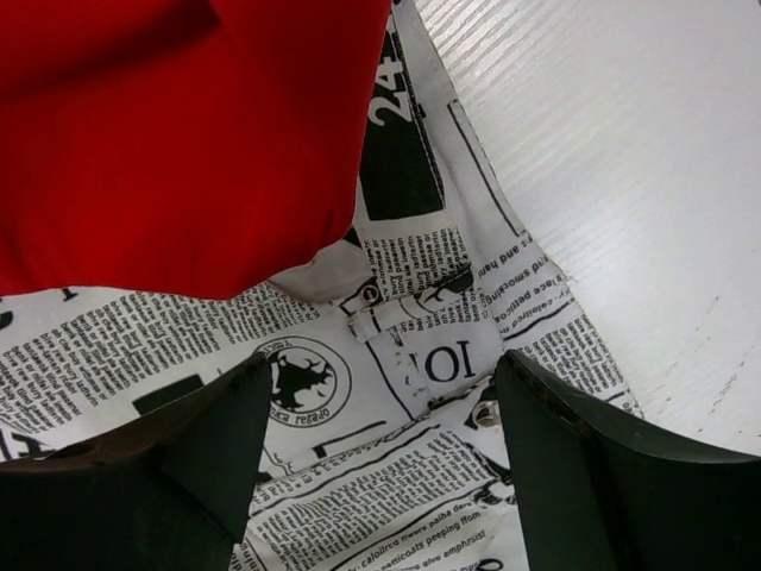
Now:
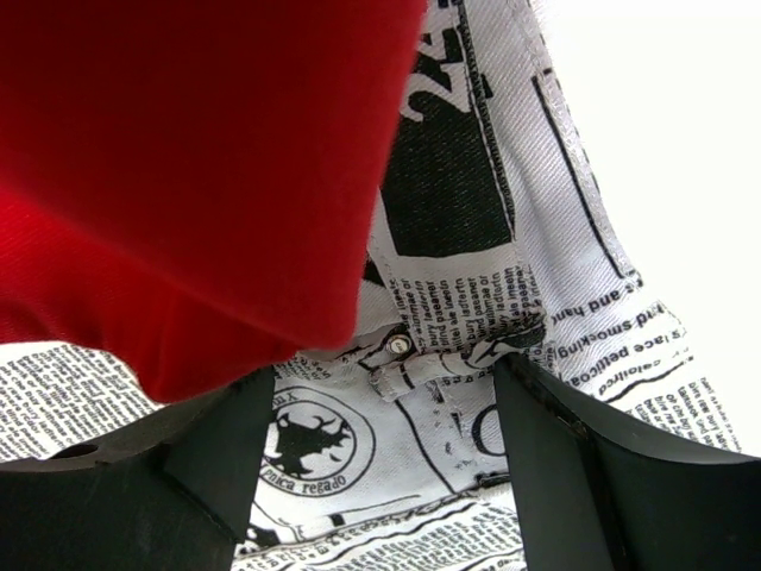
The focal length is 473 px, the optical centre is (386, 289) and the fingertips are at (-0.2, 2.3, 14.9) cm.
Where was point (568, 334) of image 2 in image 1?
[490, 284]
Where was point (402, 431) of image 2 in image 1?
[372, 369]
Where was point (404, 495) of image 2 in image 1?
[374, 421]
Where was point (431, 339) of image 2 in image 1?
[392, 288]
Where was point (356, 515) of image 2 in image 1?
[335, 446]
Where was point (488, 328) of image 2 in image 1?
[433, 281]
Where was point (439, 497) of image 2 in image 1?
[401, 425]
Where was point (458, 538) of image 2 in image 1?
[418, 474]
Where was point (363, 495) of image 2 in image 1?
[342, 424]
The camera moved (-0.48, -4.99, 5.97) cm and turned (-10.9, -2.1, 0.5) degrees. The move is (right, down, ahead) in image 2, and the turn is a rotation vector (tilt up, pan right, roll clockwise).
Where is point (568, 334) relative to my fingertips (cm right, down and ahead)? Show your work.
Match in image 1: (490, 284)
Lens distortion: small
Without the rotation = (490, 284) rotated by (10.9, 2.1, -0.5) degrees = (510, 191)
Parallax in y = 191 - 334 = -143 px
Pixels from centre = 191 - 289 = -98 px
Depth = (focal length · move down - pixels from centre · move ahead) / parallax = (473 · (-4.99) - (-98) · 5.97) / (-143) = (-2360.27 - (-585.06)) / (-143) = -1775.21 / (-143) = 12.4 cm
Right of the camera = (x - centre x) · depth / focal length = (568 - 386) · 12.4 / 473 = 4.8 cm
Down from the camera = (y - centre y) · depth / focal length = (334 - 289) · 12.4 / 473 = 1.2 cm
From the fingertips = (right, down, depth) - fingertips = (4.8, 1.2, 12.4) - (-0.2, 2.3, 14.9) = (5.0, -1.1, -2.5) cm
Is that point where the fingertips would close? no
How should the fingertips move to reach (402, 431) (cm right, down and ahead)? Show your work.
Match in image 1: (372, 369)
Lens distortion: small
Without the rotation = (372, 369) rotated by (10.9, 2.1, -0.5) degrees = (390, 278)
Parallax in y = 278 - 431 = -153 px
Pixels from centre = 278 - 289 = -11 px
Depth = (focal length · move down - pixels from centre · move ahead) / parallax = (473 · (-4.99) - (-11) · 5.97) / (-153) = (-2360.27 - (-65.67)) / (-153) = -2294.6 / (-153) = 15.0 cm
Right of the camera = (x - centre x) · depth / focal length = (402 - 386) · 15.0 / 473 = 0.5 cm
Down from the camera = (y - centre y) · depth / focal length = (431 - 289) · 15.0 / 473 = 4.5 cm
From the fingertips = (right, down, depth) - fingertips = (0.5, 4.5, 15.0) - (-0.2, 2.3, 14.9) = (0.7, 2.2, 0.1) cm
Is that point where the fingertips would close? maybe
